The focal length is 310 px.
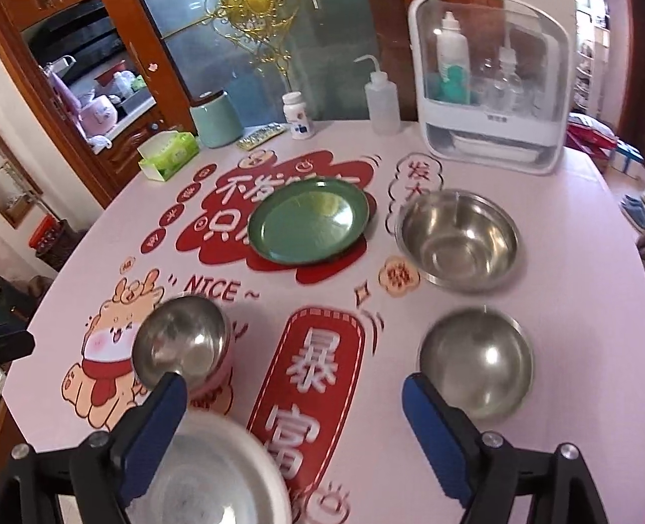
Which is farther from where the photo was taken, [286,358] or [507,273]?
[286,358]

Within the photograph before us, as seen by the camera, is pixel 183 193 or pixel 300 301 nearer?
pixel 300 301

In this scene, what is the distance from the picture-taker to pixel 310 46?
1.850 ft

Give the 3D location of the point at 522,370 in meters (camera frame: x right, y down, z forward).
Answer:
(0.176, 0.087, 0.211)

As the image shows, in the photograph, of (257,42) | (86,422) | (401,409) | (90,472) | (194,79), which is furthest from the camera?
(194,79)

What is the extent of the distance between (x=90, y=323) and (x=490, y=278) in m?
0.609

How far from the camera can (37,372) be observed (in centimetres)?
37.2

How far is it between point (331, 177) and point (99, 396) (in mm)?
491

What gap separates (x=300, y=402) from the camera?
0.288m

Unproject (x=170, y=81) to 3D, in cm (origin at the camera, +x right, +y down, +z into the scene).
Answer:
(-40.8, -52.2, 67.8)

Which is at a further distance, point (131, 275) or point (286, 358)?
point (131, 275)

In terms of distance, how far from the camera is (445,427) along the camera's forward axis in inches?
3.05

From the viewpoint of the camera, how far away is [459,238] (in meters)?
0.372

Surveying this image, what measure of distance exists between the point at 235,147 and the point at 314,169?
10.06 inches

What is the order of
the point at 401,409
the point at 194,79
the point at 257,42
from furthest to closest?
the point at 194,79, the point at 257,42, the point at 401,409

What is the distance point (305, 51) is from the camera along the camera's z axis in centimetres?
57.7

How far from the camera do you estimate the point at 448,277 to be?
0.348 metres

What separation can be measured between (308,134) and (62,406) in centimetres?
70.2

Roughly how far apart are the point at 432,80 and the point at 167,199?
568 mm

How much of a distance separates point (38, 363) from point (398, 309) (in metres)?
0.668

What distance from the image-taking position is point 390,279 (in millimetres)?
362

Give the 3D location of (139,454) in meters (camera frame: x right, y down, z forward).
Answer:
(-0.051, 0.053, 0.062)

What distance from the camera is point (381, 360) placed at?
30.1 centimetres
